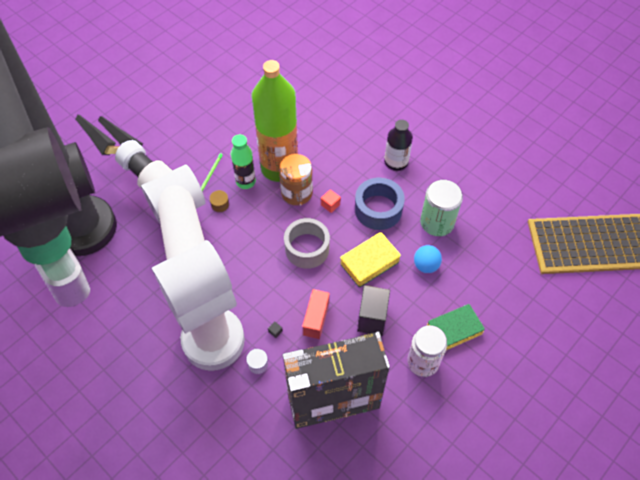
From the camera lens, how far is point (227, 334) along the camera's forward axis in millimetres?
1290

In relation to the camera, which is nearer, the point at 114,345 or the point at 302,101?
the point at 114,345

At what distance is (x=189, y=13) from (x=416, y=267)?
0.949 metres

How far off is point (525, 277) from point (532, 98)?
0.503m

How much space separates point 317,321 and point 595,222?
0.642 m

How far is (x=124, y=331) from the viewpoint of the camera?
135.4 cm

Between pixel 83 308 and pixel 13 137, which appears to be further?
pixel 83 308

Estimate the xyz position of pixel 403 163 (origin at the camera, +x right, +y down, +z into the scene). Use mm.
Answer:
(187, -172, 1538)

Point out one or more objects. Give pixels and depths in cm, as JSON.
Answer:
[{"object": "jar", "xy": [296, 179], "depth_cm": 142.5}, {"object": "box", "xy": [336, 379], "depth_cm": 108.1}]

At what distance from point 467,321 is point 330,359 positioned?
36.3 centimetres

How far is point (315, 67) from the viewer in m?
1.728

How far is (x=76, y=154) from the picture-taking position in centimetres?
128.0

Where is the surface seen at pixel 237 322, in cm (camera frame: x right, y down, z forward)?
(-15.9, 15.9, 132.6)

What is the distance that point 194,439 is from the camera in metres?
1.244

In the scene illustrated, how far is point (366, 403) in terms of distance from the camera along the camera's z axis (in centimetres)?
122.5

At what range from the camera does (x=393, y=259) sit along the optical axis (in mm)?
1403

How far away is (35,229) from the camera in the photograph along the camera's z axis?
81.6 cm

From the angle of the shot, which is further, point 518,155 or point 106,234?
point 518,155
